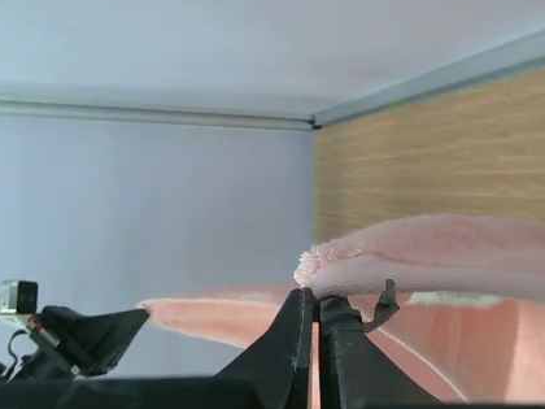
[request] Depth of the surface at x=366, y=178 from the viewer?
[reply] It's 73.7 cm away.
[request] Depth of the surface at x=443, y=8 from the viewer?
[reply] It's 37.1 cm away.
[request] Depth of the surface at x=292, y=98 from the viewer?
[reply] It's 79.8 cm away.
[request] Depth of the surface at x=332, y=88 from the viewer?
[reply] It's 71.4 cm away.
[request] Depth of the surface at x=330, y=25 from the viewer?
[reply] It's 42.0 cm away.
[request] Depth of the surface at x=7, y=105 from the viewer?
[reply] It's 83.4 cm away.
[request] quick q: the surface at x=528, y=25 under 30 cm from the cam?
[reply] No.
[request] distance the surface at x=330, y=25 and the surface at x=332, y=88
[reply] I'd say 29.7 cm.
